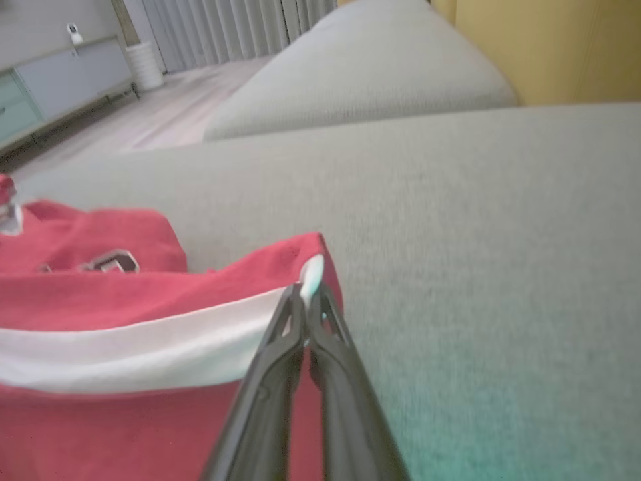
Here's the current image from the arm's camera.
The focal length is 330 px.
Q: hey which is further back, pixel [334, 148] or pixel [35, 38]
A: Pixel [35, 38] lies farther out.
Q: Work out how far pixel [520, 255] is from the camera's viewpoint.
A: I'd say 6.5 inches.
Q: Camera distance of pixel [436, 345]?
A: Pixel [436, 345] sits about 5.4 inches away.
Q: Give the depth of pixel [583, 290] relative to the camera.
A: It's roughly 5.7 inches from the lens.
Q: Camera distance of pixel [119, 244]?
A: Maybe 6.6 inches.
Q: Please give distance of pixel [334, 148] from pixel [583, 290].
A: ~8.5 inches
